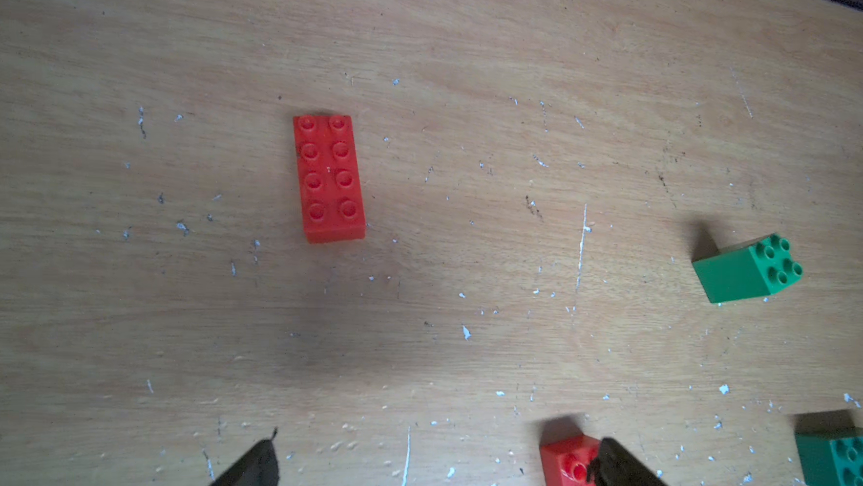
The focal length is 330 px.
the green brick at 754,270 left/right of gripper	right
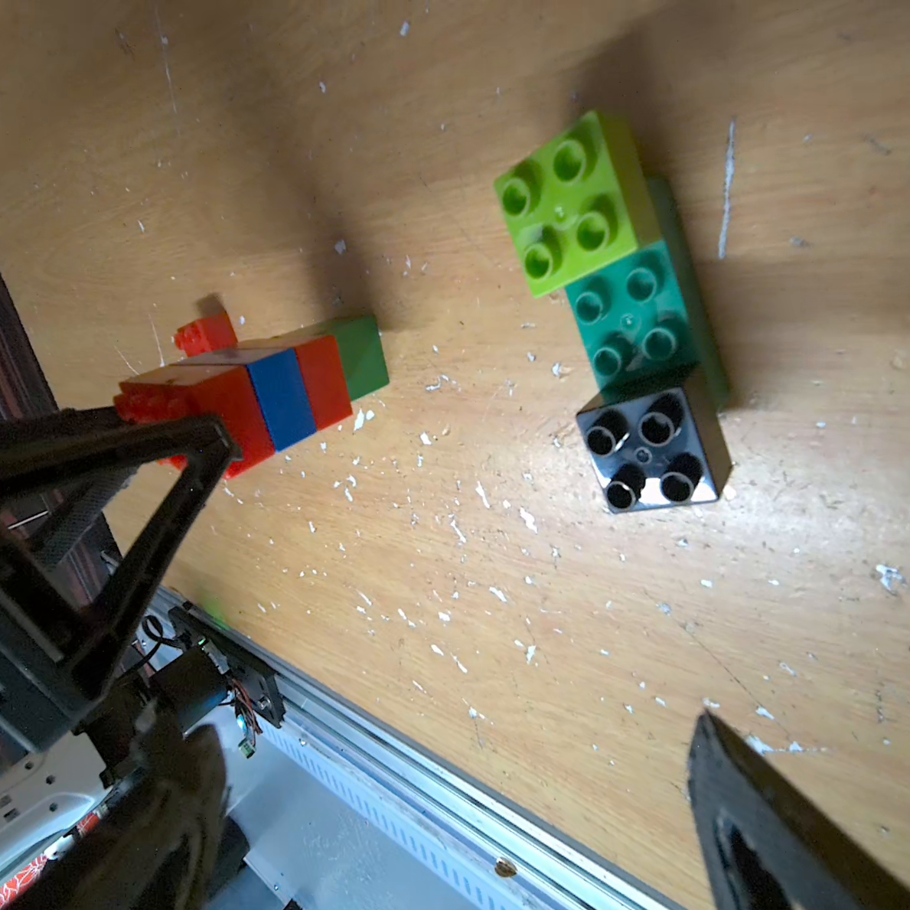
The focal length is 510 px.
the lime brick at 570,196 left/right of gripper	right
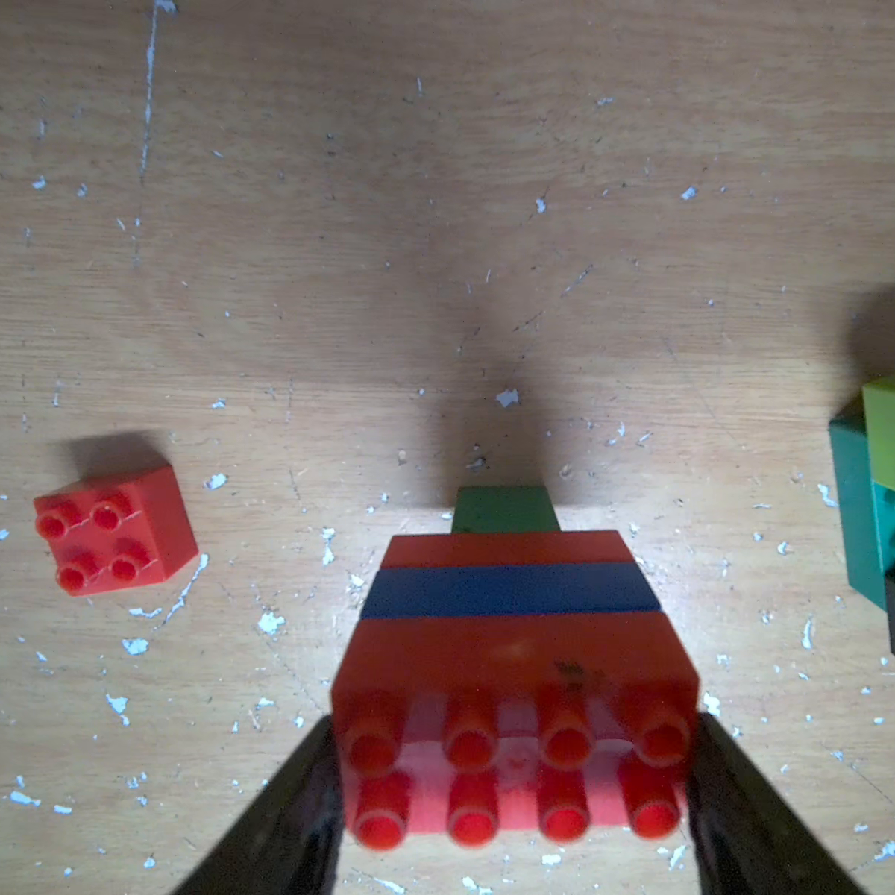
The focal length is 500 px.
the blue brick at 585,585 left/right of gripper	right
